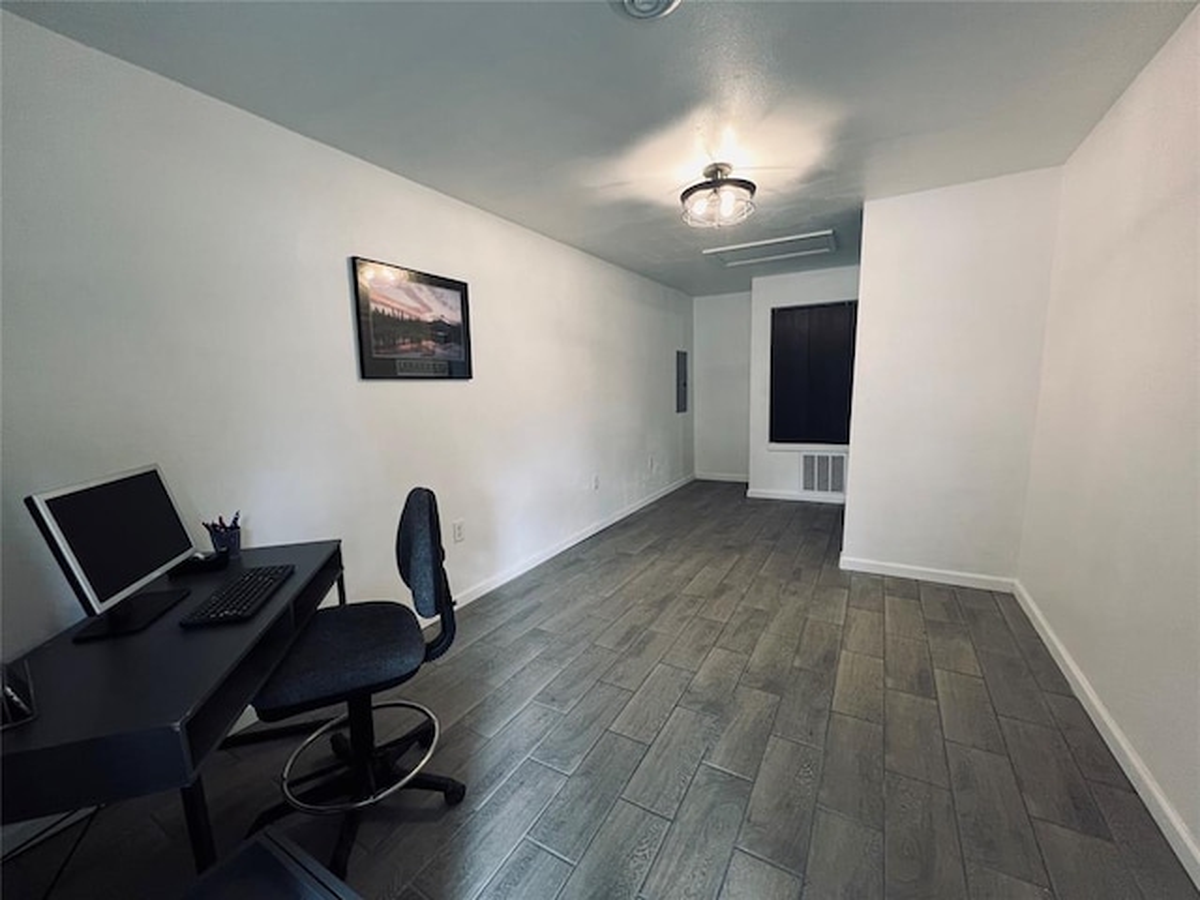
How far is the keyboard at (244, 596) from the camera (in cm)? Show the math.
Endpoints: (181, 626), (294, 567)
Actual span ~ 37.8 cm
Apparent span = sqrt((294 - 181)**2 + (626 - 567)**2) = 127 px
Focal length ~ 470 px
Distance from the camera = focal length * actual span / apparent span = 470 * 37.8 / 127 = 139.9 cm
